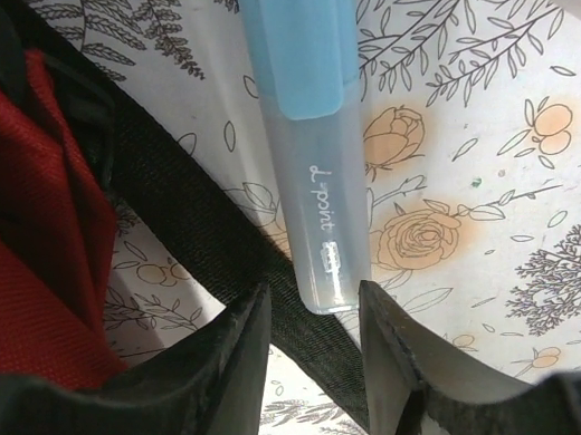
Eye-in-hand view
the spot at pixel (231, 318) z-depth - 4.2 inches
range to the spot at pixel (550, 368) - 8.0 inches
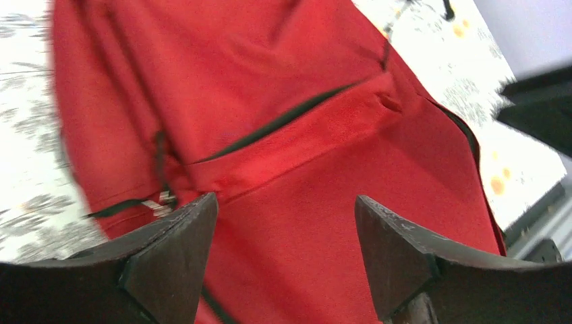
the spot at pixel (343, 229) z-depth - 9.5 inches
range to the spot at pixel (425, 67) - 19.3 inches
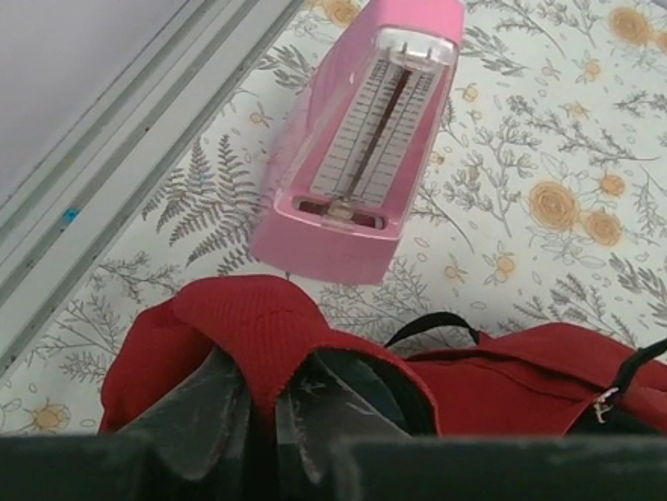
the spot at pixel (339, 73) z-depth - 12.3 inches
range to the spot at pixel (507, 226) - 19.1 inches
